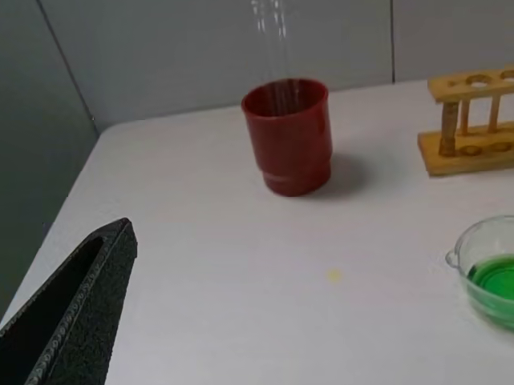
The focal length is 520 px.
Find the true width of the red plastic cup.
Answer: 7.3 cm, roughly.
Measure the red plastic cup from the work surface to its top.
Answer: I'd say 8.6 cm.
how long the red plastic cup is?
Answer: Looks like 11.5 cm.
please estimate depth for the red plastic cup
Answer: The camera is 45.1 cm from the red plastic cup.
